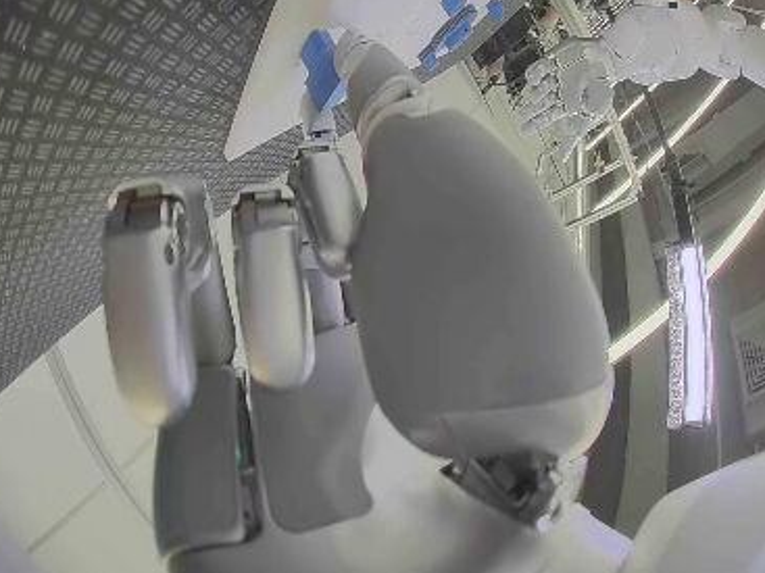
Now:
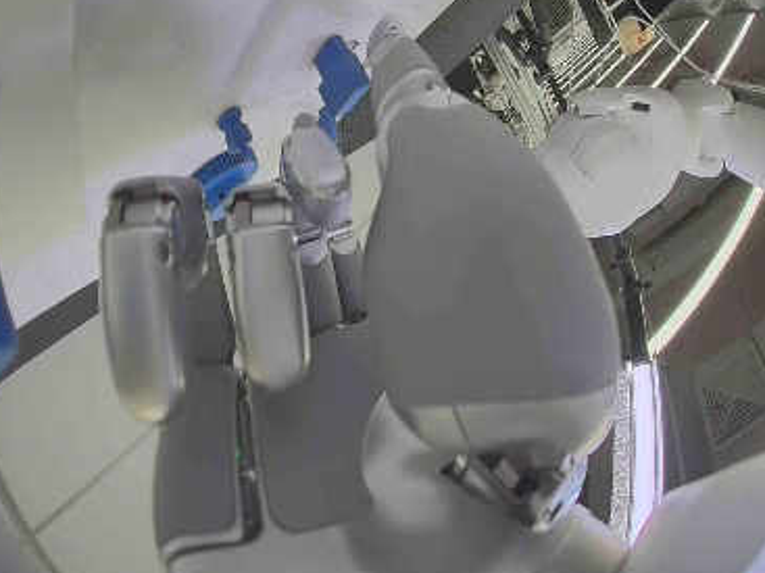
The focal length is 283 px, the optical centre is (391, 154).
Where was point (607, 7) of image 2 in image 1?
out of view
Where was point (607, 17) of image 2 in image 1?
out of view
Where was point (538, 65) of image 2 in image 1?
out of view
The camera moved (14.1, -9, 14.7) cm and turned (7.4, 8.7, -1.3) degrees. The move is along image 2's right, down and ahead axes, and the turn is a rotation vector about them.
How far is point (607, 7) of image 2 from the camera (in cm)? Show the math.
Same point in image 1: out of view, so can't triangulate
Depth ≈ 286.9 cm
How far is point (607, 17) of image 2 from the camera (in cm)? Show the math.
Same point in image 1: out of view, so can't triangulate
Depth ≈ 289.6 cm
